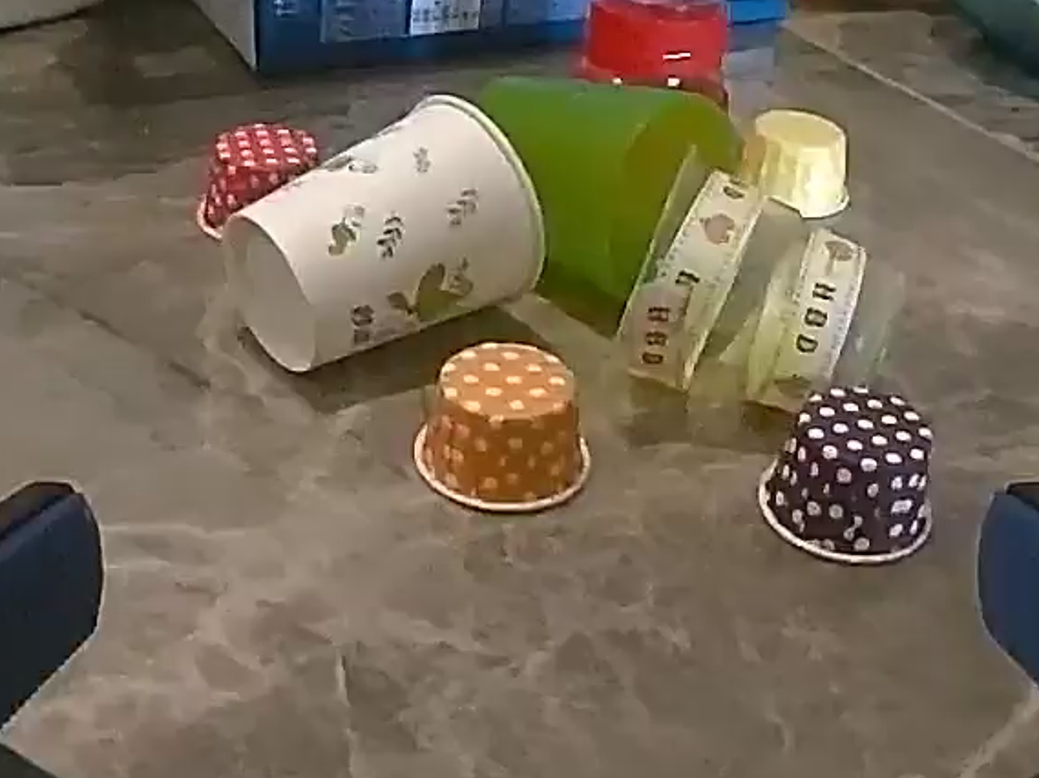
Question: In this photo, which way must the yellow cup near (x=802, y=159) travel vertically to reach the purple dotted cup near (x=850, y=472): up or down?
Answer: down

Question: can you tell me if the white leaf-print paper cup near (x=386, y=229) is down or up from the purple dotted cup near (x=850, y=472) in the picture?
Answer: up

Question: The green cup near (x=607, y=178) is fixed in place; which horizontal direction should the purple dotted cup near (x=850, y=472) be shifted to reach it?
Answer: left

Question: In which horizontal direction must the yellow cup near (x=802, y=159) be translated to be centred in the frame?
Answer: left

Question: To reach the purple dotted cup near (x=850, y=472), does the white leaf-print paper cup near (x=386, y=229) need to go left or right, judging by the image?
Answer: right

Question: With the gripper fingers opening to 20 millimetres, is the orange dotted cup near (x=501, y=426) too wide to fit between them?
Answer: yep

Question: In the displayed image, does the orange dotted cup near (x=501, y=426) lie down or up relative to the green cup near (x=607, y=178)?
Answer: down

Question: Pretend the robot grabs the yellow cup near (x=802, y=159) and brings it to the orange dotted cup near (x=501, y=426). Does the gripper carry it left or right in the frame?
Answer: left

